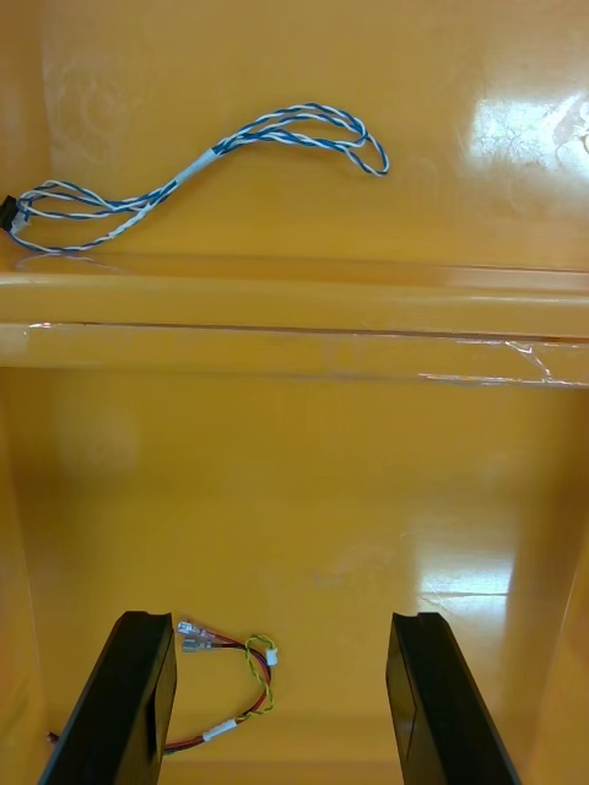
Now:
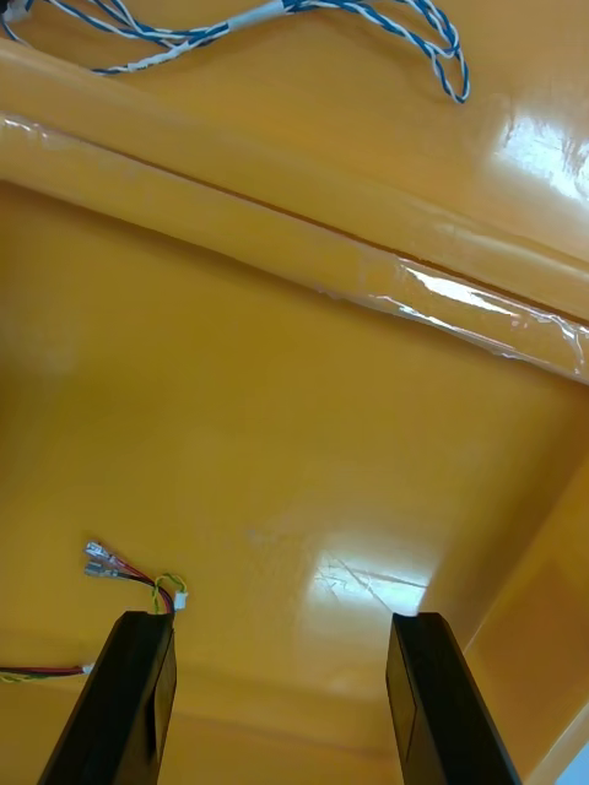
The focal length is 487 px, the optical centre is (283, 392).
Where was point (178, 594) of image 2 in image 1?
[268, 651]
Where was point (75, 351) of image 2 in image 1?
[126, 465]
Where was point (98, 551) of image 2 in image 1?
[189, 628]
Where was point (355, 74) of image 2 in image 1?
[288, 181]
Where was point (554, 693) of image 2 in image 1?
out of view
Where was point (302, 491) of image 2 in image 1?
[351, 533]
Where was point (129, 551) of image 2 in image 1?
[216, 622]
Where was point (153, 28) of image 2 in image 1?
[122, 201]
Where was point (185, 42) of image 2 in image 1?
[147, 204]
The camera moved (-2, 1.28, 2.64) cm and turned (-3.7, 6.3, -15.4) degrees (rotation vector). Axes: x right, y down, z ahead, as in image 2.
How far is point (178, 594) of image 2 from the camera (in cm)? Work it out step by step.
Match in image 1: (268, 651)
Lens distortion: small
Corrected for the turn = (268, 651) rotated by (3.7, -6.3, 15.4) degrees = (152, 596)
Disparity in x = 152 - 178 = -26 px
Pixels from centre = 152 - 283 = -131 px
Depth = (focal length * move right - pixels from centre * move ahead) / disparity = (487 * (-2) - (-131) * 2.64) / (-26) = (-974 - (-345.84)) / (-26) = -628.16 / (-26) = 24.2 cm
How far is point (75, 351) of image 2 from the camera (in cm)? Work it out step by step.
Match in image 1: (126, 465)
Lens distortion: small
Corrected for the turn = (126, 465) rotated by (3.7, -6.3, 15.4) degrees = (56, 383)
Disparity in y = 383 - 351 = 32 px
Pixels from centre = 383 - 392 = -9 px
Depth = (focal length * move down - pixels from centre * move ahead) / disparity = (487 * 1.28 - (-9) * 2.64) / 32 = (623.36 - (-23.76)) / 32 = 647.12 / 32 = 20.2 cm
